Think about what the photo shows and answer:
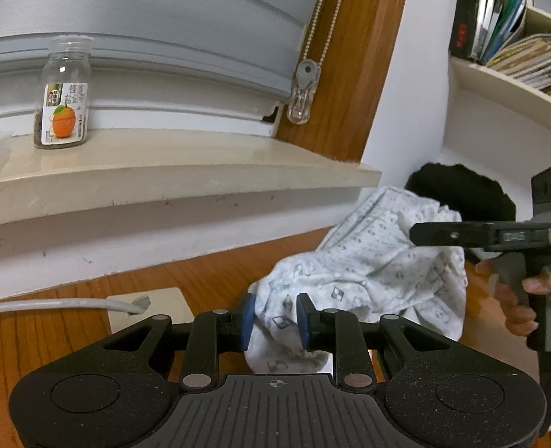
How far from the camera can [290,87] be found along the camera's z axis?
1.129 ft

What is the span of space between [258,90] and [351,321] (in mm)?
307

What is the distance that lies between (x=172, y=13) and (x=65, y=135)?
156mm

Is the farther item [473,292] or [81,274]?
[473,292]

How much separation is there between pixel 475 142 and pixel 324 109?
692 millimetres

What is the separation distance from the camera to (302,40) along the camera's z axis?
0.318m

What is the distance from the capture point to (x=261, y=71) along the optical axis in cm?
30.3

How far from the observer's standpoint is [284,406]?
0.050 metres

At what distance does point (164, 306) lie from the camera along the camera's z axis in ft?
0.673

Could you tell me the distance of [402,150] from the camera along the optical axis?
540mm

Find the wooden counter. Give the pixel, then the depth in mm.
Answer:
(69, 335), 145 mm

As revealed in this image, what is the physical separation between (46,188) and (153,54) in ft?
0.550

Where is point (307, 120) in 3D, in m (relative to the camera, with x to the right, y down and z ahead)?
(0.043, -0.140, 0.356)

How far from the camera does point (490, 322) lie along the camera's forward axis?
304mm

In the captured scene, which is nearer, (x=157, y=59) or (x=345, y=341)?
(x=345, y=341)

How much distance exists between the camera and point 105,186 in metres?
0.144

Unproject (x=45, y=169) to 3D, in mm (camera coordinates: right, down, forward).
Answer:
(-135, -33, 118)

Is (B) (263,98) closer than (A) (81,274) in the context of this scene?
No
